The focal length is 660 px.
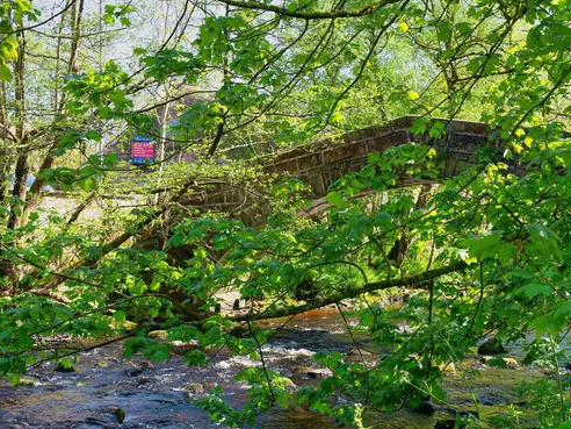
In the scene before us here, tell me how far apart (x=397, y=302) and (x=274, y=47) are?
1236cm

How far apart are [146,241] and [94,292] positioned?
7.31m

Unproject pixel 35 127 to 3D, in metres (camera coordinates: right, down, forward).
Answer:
(-3.49, -1.21, 9.24)

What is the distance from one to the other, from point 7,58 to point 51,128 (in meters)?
5.85

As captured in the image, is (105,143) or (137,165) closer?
(137,165)

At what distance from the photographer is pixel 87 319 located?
3411mm

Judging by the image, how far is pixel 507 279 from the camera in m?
3.28

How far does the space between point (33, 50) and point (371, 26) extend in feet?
26.8

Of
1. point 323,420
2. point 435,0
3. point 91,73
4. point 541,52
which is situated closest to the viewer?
point 91,73

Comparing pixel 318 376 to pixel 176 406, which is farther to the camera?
pixel 318 376

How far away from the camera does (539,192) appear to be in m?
3.74

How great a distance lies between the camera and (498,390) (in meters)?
7.57

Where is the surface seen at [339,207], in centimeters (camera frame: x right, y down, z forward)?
(33, -4, 401)

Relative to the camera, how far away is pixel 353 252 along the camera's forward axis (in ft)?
11.5

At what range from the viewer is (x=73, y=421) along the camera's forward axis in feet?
21.9

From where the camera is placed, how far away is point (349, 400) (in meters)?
7.06

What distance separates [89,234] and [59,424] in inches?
123

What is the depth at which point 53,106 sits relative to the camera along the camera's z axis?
31.5 feet

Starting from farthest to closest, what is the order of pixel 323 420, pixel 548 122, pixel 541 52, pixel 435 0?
pixel 435 0, pixel 323 420, pixel 548 122, pixel 541 52

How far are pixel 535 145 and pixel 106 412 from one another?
514cm

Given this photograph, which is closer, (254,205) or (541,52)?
(541,52)

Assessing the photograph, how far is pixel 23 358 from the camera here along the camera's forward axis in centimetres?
318

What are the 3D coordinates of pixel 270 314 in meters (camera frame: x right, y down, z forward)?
(-0.08, 0.53, 3.54)
